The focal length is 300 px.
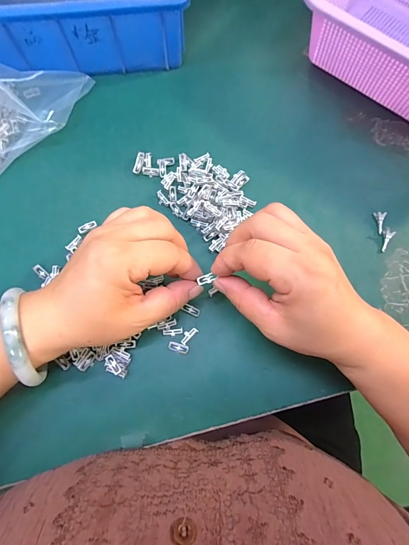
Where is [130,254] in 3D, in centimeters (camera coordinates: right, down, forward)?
(-4.5, -1.1, 18.3)

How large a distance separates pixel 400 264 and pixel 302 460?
189mm

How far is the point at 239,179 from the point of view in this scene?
0.962 feet

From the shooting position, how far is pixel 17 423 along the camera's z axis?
0.234 metres

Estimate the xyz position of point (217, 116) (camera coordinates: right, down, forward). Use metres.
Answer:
(0.013, -0.163, 0.316)

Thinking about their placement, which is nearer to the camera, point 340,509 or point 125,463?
point 340,509

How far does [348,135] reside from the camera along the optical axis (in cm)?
31.5

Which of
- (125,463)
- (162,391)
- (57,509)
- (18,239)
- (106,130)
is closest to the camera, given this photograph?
(57,509)

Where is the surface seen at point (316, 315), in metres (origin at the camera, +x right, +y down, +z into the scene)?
(0.066, 0.025, 0.179)

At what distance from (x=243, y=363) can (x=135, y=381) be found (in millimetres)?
89

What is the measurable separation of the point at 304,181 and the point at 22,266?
273 mm

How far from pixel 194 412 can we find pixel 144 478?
5.8 cm

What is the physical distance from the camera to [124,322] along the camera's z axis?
0.196 m

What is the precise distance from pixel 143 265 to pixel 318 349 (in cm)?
12.3

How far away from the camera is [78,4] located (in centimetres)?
26.2

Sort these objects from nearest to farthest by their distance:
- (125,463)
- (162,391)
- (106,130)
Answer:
(125,463)
(162,391)
(106,130)

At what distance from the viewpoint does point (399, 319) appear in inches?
10.33

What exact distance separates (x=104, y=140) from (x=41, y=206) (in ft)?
0.299

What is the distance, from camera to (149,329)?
25.3 cm

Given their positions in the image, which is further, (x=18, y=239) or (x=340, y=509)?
(x=18, y=239)

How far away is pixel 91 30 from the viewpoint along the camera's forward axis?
0.939 ft

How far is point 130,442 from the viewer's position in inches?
9.09

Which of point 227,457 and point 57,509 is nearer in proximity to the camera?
point 57,509
